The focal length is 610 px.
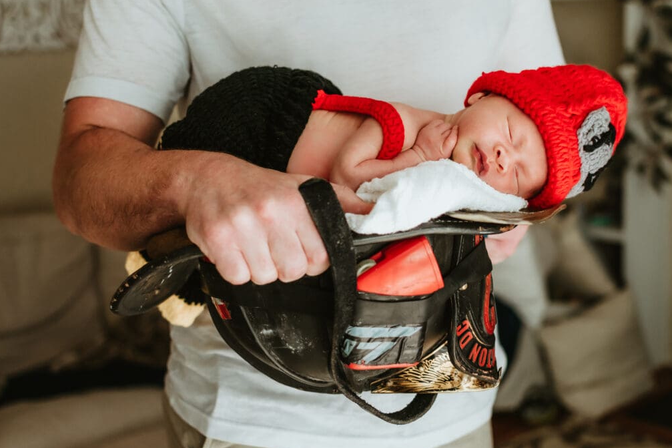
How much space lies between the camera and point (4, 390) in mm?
2157

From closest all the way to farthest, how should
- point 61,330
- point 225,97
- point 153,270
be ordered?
1. point 153,270
2. point 225,97
3. point 61,330

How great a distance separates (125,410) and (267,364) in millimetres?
1538

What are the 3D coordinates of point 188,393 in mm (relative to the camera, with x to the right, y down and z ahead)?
(-221, 254, 919)

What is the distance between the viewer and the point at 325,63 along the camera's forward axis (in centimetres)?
93

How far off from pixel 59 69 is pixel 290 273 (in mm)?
2324

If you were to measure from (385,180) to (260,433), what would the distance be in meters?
0.40

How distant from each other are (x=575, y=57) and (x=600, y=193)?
744 mm

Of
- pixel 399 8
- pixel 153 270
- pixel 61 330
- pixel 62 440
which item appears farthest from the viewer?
pixel 61 330

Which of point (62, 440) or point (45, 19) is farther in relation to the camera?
point (45, 19)

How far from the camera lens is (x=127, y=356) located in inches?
91.6

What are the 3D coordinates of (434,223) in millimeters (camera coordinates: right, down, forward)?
(100, -1, 622)

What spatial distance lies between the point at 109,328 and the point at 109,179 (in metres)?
1.86

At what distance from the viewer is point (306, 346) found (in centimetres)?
68

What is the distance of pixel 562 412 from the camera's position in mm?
2584

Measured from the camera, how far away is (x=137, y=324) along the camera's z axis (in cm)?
235

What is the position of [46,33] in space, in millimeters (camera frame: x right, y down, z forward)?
(-1176, -772, 2494)

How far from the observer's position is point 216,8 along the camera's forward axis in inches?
35.6

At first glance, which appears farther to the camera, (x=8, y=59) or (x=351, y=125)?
(x=8, y=59)

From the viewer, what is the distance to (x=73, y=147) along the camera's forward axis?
0.84 m

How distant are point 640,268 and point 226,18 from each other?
264cm

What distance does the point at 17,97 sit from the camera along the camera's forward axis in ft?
8.15

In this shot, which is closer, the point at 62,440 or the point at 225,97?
the point at 225,97
